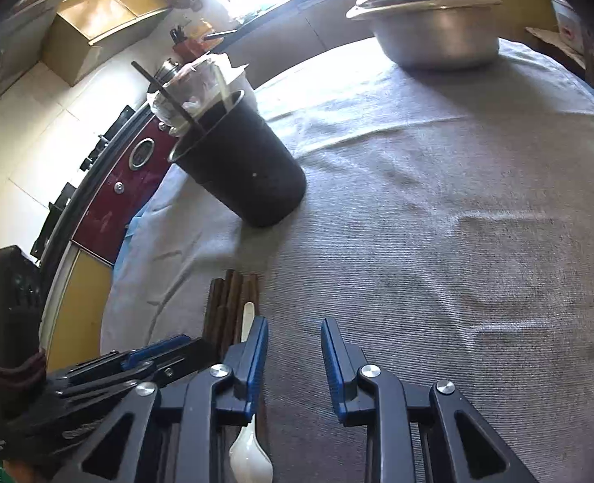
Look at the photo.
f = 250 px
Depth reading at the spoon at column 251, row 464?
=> 10.4 cm
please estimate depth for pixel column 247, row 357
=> 8.5 cm
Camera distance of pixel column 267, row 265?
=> 20.3 cm
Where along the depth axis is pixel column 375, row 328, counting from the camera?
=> 13.3 cm
